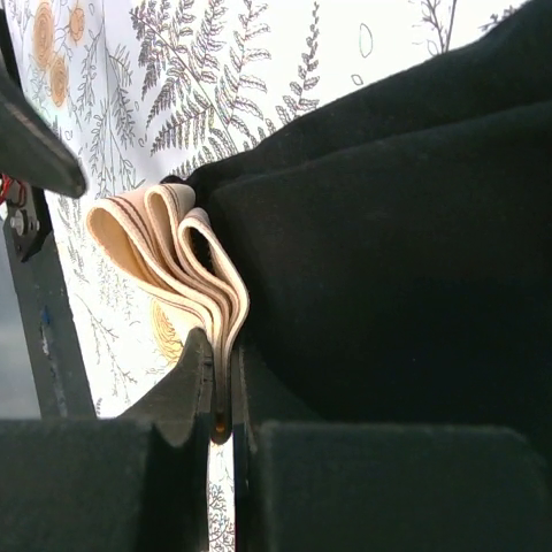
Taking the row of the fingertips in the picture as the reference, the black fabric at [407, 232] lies above it.
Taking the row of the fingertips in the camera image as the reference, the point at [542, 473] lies below it.
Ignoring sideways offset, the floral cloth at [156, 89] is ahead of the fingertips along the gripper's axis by 102 mm.
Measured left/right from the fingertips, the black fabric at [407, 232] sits 42 mm to the right.
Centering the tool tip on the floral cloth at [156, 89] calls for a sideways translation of 30 mm to the left.
